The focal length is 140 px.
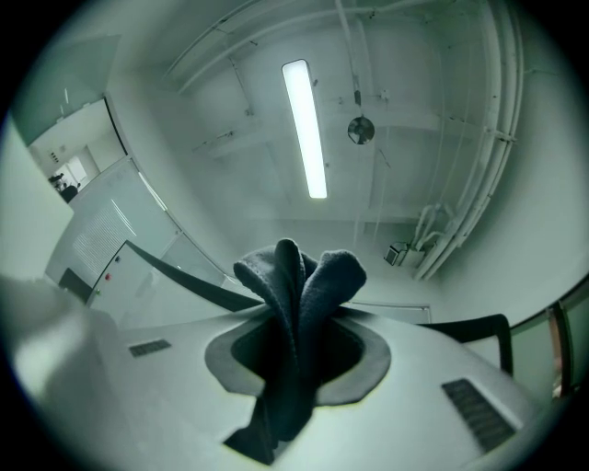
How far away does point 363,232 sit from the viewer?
253.0 centimetres

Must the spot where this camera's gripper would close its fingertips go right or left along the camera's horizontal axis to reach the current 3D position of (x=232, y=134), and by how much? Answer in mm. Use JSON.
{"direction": "left", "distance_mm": 1035}

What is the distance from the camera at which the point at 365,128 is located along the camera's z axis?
75.2 centimetres

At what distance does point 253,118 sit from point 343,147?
130.3cm

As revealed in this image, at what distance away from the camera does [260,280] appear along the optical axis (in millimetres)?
82

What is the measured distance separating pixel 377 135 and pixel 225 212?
276.6cm

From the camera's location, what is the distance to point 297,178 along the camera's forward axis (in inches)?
84.70

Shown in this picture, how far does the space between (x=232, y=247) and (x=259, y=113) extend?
7.898ft

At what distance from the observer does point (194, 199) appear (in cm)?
187.3

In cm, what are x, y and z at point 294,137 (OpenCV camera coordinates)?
(-6.2, -134.9, 167.2)

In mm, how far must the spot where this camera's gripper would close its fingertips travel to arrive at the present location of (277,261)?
37

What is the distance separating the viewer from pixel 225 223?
248.6 centimetres

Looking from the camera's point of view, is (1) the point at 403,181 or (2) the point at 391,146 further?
(1) the point at 403,181

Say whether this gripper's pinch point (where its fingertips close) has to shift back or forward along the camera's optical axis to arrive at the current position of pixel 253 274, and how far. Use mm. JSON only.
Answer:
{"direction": "back", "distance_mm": 24}

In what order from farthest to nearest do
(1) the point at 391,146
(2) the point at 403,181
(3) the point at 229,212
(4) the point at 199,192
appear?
(3) the point at 229,212 → (4) the point at 199,192 → (2) the point at 403,181 → (1) the point at 391,146

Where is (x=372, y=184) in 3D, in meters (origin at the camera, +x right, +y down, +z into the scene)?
(1.073, -0.756, 1.844)

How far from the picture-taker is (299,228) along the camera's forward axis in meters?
2.801

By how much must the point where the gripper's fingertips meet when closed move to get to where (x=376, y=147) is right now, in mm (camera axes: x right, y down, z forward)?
(995, -1180, 1358)

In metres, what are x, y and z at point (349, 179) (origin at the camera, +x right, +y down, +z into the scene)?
(0.742, -0.834, 1.923)

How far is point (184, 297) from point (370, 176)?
3.358 m

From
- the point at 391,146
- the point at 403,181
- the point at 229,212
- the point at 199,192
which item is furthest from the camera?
the point at 229,212

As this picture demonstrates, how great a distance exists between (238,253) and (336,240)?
2044mm

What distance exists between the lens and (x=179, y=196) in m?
1.641

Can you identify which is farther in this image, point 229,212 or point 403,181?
point 229,212

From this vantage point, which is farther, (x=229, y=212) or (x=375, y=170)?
(x=229, y=212)

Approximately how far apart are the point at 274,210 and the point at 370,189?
5.983ft

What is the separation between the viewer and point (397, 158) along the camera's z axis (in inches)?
57.51
